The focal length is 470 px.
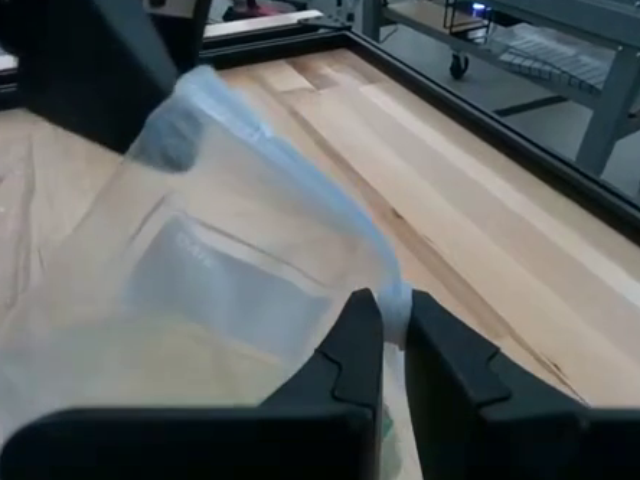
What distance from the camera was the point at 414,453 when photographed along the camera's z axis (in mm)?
235

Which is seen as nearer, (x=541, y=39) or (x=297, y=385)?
(x=297, y=385)

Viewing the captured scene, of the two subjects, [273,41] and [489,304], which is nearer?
[489,304]

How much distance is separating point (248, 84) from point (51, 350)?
39.4 centimetres

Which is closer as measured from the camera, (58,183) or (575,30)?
(58,183)

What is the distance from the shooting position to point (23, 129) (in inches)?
20.01

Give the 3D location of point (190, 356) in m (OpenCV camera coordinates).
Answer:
(-0.076, 0.069, 0.282)

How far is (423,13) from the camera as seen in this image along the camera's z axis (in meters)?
1.90

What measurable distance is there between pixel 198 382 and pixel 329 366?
8.64 inches

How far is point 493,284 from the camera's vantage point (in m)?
0.32

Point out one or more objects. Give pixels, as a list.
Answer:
- clear plastic wrapper (219, 241)

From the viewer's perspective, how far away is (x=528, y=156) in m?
0.43

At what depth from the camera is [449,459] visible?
0.07 meters

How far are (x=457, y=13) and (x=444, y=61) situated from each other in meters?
0.88

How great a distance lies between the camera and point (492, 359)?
0.07m

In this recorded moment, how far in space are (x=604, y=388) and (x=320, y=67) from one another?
0.51 m

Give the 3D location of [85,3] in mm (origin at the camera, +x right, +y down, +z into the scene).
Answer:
(-47, -47, 96)

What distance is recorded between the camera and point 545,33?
156.9cm
